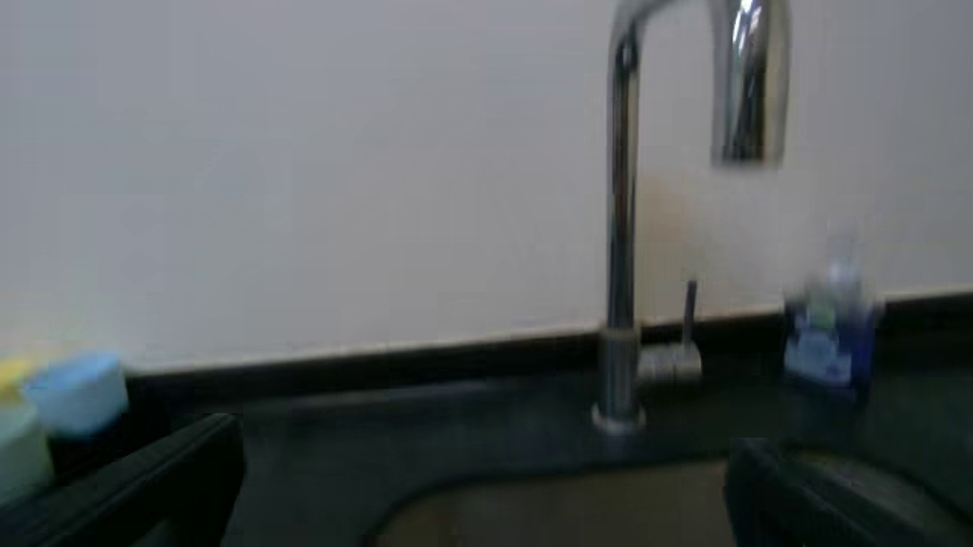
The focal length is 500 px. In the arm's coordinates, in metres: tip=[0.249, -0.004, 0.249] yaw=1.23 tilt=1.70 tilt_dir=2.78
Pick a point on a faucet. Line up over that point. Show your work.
Faucet: at (622, 228)
Spot straight below the gripper: below the picture
Offset right in the picture ≈ 0.103 m
Offset up in the picture ≈ 0.329 m
Picture right, in the arm's axes = (cos(yaw), sin(yaw)) = (cos(1.23), sin(1.23)) = (0.334, 0.942)
Picture up, in the arm's axes = (-sin(yaw), cos(yaw)) = (-0.942, 0.334)
Move = offset right × picture right + offset up × picture up = 0.103 × (0.334, 0.942) + 0.329 × (-0.942, 0.334) = (-0.276, 0.207) m
Target = tip + move = (0.249, -0.004) + (-0.276, 0.207) = (-0.027, 0.203) m
Length of the move = √((-0.276)² + 0.207²) = 0.345 m
Lined up before the move (within 0.02 m)? 0.345 ≥ 0.02, so no
